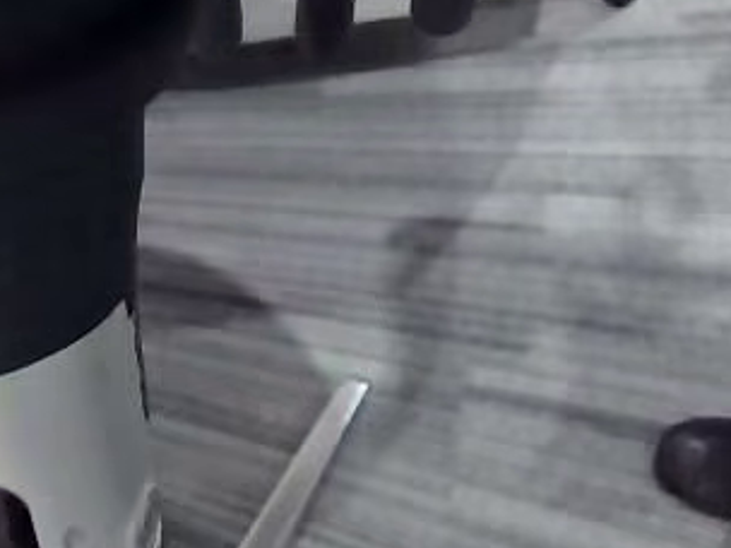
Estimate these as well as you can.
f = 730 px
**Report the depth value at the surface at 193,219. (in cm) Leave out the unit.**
75.7

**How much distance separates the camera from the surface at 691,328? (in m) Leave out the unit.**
0.571

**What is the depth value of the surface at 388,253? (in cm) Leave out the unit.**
66.3

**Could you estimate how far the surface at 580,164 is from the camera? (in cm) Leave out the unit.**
61.2

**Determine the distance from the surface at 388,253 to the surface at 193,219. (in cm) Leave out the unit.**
22.6

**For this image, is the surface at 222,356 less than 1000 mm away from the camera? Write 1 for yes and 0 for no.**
1

